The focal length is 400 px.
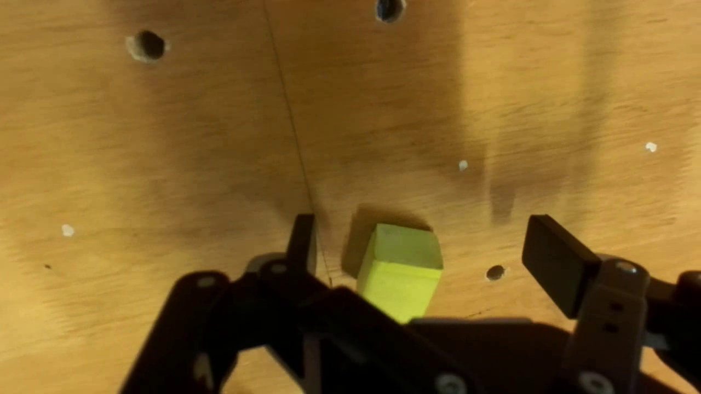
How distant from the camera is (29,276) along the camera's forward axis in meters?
0.162

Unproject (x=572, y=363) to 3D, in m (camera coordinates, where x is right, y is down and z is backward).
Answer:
(0.040, 0.030, -0.073)

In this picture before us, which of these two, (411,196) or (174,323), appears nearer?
(174,323)

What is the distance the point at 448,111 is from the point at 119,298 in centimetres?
15.6

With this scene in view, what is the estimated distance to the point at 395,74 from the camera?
14.0 cm

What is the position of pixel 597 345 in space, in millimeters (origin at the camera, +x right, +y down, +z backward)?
(48, 28, -77)

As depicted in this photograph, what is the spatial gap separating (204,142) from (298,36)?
50mm

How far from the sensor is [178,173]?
149 millimetres

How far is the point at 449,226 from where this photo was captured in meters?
0.172

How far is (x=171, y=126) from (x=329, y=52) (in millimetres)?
60

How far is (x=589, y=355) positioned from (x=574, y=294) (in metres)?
0.062

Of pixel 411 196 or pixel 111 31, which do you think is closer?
pixel 111 31

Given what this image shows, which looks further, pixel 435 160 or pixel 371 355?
pixel 435 160

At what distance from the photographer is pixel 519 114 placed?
15.0 centimetres

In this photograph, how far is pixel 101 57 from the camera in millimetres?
127

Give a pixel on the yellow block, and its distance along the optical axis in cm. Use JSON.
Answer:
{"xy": [402, 279], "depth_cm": 15.2}

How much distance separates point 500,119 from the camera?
151 mm

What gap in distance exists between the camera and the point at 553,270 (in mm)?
141
